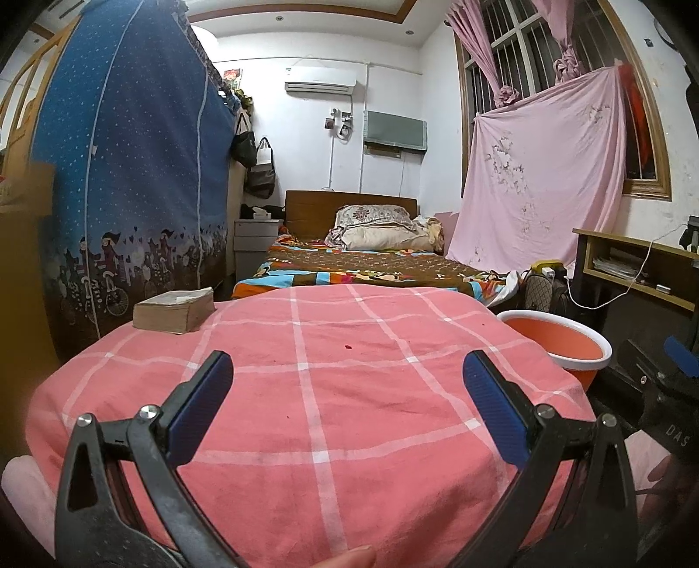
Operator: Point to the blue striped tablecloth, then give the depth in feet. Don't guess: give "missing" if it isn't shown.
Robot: missing
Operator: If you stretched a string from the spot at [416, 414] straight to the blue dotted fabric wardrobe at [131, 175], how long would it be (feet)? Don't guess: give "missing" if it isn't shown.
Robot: about 3.3 feet
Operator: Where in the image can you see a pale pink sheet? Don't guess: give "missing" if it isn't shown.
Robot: [542, 175]
